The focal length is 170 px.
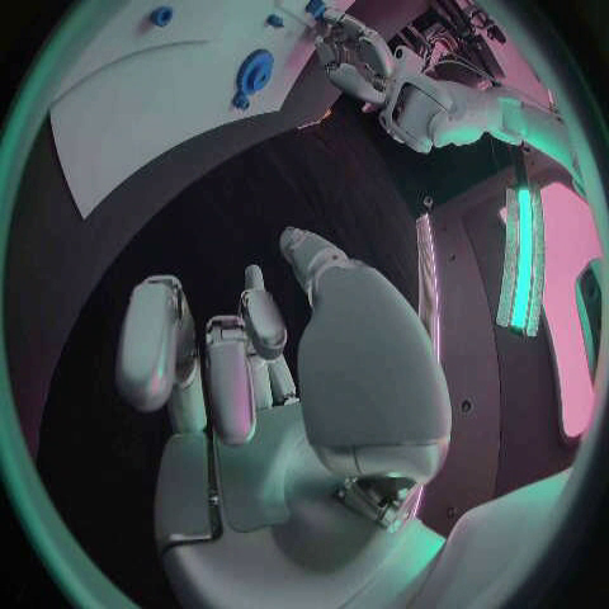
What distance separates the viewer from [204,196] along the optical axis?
0.874 ft

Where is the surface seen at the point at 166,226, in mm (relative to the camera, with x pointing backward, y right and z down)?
(-218, -219, -101)

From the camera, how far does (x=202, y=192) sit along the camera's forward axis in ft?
0.86

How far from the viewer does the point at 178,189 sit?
0.707 feet

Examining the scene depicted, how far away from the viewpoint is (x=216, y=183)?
0.926 ft

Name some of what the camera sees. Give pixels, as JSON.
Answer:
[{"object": "board", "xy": [127, 89]}, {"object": "disc", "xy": [253, 66]}]

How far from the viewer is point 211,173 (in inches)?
10.70

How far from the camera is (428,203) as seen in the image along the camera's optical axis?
7.204ft

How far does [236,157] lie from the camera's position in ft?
1.03

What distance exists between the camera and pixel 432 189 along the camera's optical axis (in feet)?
6.65

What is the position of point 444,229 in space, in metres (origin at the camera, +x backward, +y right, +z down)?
(-1.891, 2.104, -0.877)
